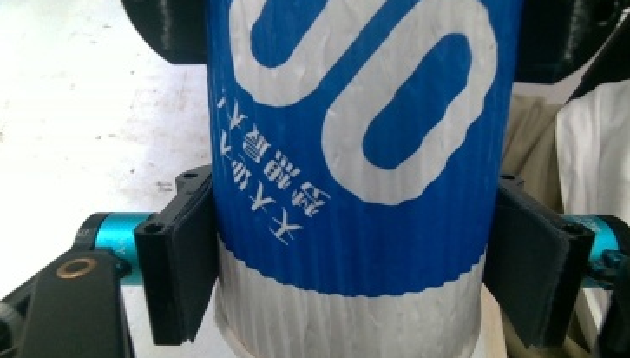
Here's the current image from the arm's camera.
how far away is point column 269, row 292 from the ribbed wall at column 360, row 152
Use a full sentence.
Measured in 3D, the distance from the ribbed wall at column 360, row 152 to point column 269, row 292 is 0.032 metres.
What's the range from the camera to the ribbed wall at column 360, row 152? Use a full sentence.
The depth at the ribbed wall at column 360, row 152 is 0.057 metres.
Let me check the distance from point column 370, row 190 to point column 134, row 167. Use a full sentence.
The distance from point column 370, row 190 to point column 134, row 167 is 0.182 metres.
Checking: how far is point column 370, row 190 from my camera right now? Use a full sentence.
Point column 370, row 190 is at a depth of 0.059 metres.
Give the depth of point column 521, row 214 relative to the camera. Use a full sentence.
Point column 521, row 214 appears at a camera distance of 0.074 metres.
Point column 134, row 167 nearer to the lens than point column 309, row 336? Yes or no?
no
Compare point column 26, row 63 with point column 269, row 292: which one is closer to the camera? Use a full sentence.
Of point column 26, row 63 and point column 269, row 292, the shallower in depth is point column 269, row 292.
